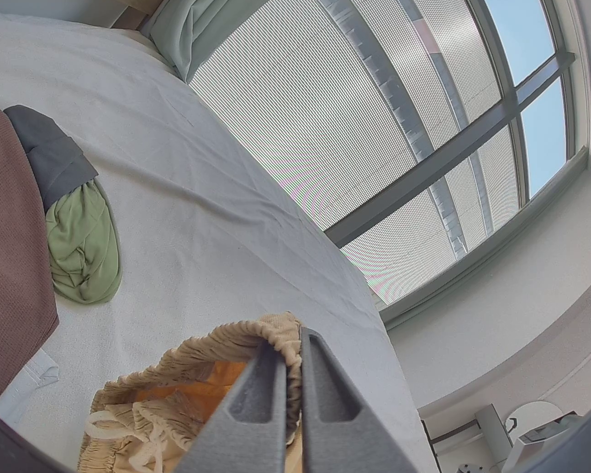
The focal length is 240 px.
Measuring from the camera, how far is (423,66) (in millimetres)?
1008

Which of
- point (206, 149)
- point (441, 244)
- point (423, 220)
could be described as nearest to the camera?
point (206, 149)

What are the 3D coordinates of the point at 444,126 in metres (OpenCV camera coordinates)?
(0.974, -0.684, 1.267)

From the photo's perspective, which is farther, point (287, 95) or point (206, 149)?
point (287, 95)

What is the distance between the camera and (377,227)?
1514 mm

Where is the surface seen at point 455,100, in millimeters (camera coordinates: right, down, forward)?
(1016, -819, 1157)

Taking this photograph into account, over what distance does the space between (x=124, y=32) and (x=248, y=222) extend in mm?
847

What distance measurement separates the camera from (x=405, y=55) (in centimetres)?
96.3

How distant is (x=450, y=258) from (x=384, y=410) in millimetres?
1616

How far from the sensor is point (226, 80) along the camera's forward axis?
0.932m

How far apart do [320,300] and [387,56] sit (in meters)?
1.209

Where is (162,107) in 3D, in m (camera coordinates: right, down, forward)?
(-0.388, -0.367, 0.559)

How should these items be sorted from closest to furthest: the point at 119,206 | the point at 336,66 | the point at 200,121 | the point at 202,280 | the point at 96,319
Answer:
1. the point at 96,319
2. the point at 119,206
3. the point at 202,280
4. the point at 200,121
5. the point at 336,66

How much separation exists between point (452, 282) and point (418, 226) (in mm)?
702

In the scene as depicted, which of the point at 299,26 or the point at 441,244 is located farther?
the point at 441,244

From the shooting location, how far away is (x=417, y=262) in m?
1.782

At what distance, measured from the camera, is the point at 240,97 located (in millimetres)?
997

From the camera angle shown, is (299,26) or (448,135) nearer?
(299,26)

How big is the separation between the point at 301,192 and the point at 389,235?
2.256 feet

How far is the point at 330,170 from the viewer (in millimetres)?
1346

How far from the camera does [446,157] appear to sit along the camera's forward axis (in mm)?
1302

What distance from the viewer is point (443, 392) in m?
1.438

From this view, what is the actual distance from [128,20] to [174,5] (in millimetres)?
233
